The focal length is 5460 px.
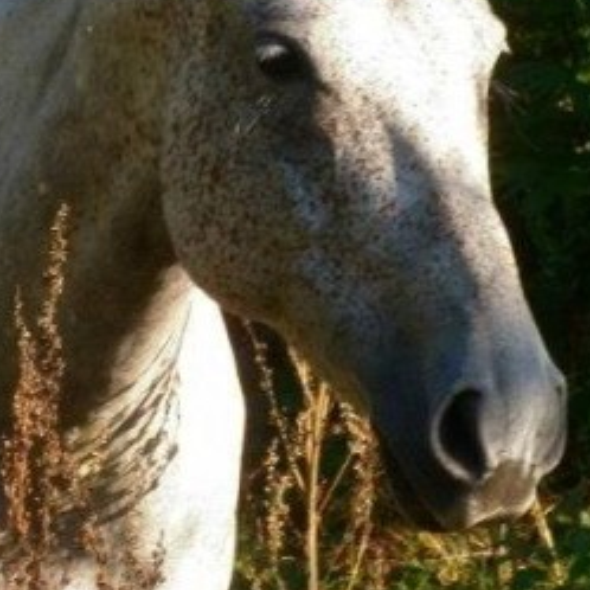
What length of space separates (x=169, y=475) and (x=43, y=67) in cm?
59

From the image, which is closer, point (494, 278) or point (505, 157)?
point (494, 278)

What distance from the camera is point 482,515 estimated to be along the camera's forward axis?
591 cm

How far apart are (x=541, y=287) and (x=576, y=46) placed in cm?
64

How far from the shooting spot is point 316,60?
6341 mm

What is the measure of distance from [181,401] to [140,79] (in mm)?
776

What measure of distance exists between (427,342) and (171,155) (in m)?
0.84

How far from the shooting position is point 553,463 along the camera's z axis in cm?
589

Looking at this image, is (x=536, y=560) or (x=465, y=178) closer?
(x=465, y=178)

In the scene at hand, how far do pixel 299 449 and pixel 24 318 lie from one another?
41 centimetres

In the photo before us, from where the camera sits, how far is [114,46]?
7.03 m

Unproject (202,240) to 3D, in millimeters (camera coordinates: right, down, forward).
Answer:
(-112, -66, 6609)

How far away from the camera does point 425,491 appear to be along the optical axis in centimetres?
595

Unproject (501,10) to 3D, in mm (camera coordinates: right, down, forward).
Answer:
(490, -675, 12968)

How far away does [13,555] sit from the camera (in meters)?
7.07

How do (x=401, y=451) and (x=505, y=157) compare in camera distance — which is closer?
(x=401, y=451)

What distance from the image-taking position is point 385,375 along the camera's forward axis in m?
6.09

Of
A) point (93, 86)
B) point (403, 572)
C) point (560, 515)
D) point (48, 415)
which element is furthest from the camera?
point (403, 572)

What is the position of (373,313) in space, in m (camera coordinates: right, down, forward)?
(0.09, 0.02, 6.15)

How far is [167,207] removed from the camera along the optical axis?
6.75 metres

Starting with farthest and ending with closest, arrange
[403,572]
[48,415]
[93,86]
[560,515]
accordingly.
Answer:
1. [403,572]
2. [560,515]
3. [93,86]
4. [48,415]

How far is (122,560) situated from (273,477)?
0.97 feet

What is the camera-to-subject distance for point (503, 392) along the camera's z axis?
228 inches
